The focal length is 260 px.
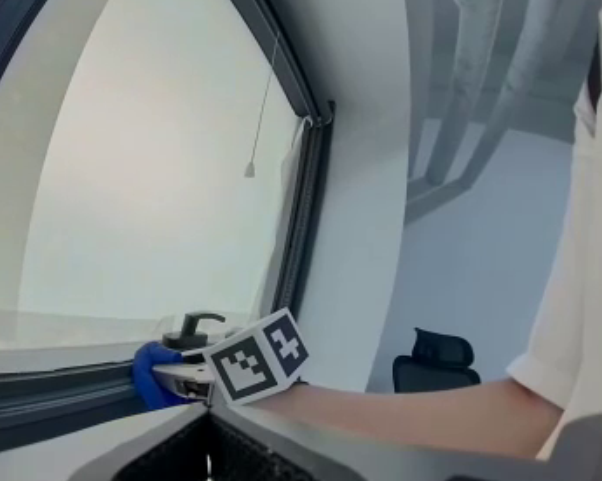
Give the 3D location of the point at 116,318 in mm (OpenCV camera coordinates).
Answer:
(-257, 110, 299)

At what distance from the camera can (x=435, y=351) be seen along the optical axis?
4.017 ft

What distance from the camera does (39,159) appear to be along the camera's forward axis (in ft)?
0.599

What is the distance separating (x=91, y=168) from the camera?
0.248m

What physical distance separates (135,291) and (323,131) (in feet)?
2.714

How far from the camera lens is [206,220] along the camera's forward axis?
0.489 m

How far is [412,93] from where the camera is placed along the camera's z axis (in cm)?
92.5

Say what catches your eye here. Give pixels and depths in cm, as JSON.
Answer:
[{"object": "cloth", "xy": [156, 373], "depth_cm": 27.1}]

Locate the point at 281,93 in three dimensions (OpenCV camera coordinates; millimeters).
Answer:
(-37, -449, 777)

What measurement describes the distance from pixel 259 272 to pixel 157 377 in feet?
1.633

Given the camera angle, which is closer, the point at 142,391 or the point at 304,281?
the point at 142,391

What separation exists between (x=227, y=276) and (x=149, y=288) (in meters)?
0.240

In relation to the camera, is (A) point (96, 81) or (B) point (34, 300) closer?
(B) point (34, 300)

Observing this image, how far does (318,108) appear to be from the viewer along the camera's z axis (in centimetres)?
85.7

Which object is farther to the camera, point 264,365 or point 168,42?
point 168,42

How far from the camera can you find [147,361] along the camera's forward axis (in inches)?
10.93

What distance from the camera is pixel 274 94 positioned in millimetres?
733

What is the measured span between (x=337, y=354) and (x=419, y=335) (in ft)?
2.110
